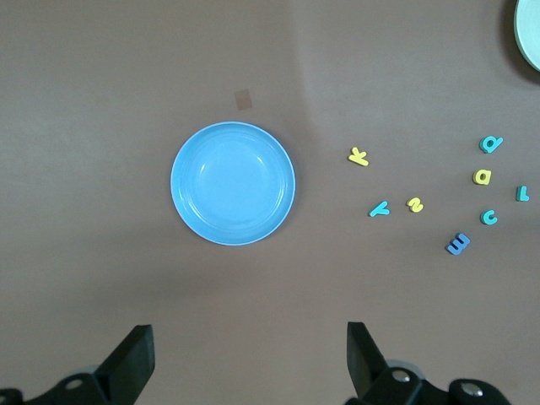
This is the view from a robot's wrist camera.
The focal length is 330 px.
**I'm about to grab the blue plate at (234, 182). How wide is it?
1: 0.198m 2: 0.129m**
1: 0.198m

